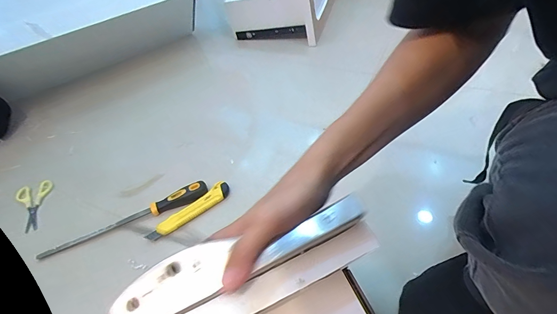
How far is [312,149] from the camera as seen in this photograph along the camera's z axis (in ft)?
0.918

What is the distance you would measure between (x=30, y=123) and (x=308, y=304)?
35.15 inches

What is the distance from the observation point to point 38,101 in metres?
0.930

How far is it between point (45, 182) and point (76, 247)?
0.220 metres

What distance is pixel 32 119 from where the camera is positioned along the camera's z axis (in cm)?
84.4

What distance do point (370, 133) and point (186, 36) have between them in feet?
3.239

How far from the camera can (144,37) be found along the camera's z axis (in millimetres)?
980

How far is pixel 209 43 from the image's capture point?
105.7cm

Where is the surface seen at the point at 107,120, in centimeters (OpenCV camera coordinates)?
(-42.5, -9.1, 79.9)

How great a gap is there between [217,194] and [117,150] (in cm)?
29.6

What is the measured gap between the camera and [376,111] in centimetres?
28.7

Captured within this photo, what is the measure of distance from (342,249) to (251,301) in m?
0.081

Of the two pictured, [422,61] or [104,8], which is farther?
[104,8]

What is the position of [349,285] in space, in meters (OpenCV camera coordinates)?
(0.061, 0.110, 0.274)

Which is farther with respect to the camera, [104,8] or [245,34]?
[245,34]

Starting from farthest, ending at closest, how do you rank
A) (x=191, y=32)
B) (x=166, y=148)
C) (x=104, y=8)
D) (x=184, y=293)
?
(x=191, y=32) → (x=104, y=8) → (x=166, y=148) → (x=184, y=293)

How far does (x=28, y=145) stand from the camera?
0.775 meters

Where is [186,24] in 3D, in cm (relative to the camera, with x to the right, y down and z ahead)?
(-29.9, -42.9, 104.6)

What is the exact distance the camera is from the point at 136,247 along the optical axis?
55.4 centimetres

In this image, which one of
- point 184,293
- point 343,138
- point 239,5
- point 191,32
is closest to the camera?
point 184,293

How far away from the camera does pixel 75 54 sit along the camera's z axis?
2.877 ft

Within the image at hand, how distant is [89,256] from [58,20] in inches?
22.19

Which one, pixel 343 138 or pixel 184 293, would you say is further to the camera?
pixel 343 138
